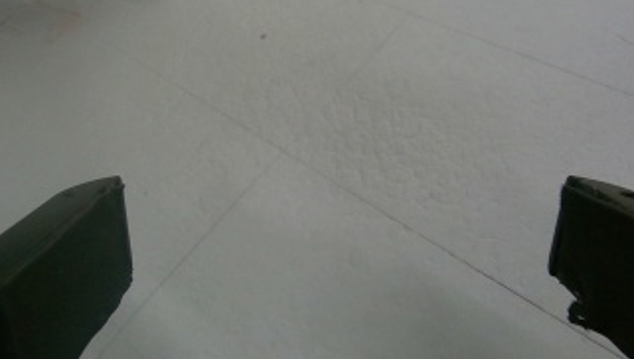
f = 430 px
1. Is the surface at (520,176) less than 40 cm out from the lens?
Yes
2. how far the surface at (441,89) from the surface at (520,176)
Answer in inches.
1.9 in
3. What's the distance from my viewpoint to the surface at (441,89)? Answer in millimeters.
178 mm
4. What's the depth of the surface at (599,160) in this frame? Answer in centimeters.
15.7 cm
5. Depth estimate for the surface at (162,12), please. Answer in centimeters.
22.1 cm
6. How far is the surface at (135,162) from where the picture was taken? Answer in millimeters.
174 mm
